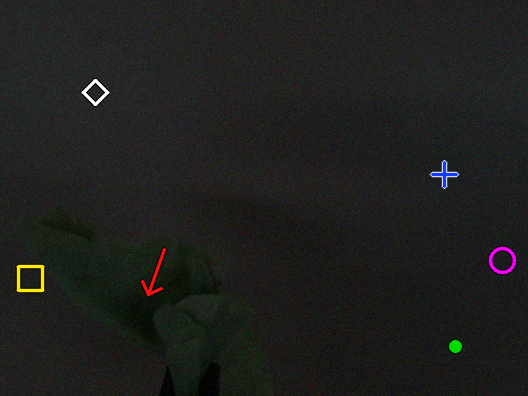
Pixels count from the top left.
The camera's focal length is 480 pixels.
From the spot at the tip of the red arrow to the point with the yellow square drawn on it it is 14.2 centimeters.
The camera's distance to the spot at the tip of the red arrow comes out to 15.0 centimeters.
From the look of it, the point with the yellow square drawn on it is 25.5 centimeters from the camera.
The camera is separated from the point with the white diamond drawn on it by 23.9 centimeters.
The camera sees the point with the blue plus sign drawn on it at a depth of 26.1 centimeters.
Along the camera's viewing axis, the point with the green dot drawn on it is 28.1 centimeters out.
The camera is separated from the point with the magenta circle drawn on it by 27.3 centimeters.
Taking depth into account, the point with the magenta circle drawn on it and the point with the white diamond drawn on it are 23.8 centimeters apart.
